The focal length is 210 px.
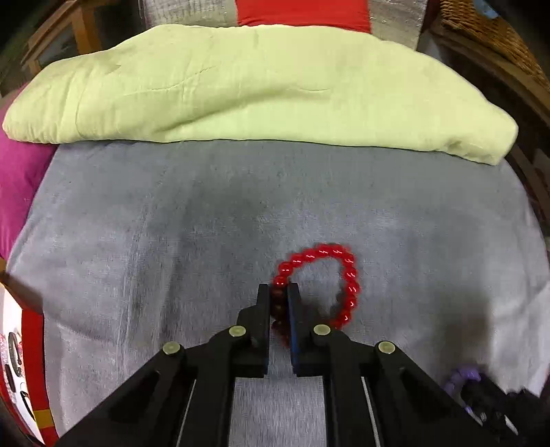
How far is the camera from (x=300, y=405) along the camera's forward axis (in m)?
0.092

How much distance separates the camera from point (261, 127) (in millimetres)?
186

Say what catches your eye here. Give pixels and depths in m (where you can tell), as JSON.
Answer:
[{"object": "red bead bracelet", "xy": [330, 254]}, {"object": "red-rimmed tray", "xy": [32, 330]}, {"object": "pale green quilt", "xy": [240, 89], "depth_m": 0.161}, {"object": "grey bed cover", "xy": [154, 247], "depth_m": 0.141}]

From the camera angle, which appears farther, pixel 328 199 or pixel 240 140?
pixel 240 140

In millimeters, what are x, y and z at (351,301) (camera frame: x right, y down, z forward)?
(47, 40, 118)

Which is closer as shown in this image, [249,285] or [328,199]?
[249,285]

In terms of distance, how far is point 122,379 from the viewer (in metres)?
0.094

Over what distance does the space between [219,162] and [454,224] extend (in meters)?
0.230

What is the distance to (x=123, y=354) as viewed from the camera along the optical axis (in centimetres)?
10.3

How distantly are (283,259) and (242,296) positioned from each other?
0.116ft

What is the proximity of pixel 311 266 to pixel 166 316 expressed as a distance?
101mm

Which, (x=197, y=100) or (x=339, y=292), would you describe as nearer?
(x=339, y=292)

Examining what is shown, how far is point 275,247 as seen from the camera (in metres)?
0.140

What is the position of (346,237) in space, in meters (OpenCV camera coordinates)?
(0.051, 0.001, 0.142)

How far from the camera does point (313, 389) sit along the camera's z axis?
0.096 metres

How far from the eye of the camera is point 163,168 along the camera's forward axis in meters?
0.179

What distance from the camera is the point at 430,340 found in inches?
4.04

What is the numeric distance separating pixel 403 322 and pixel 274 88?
22.0cm
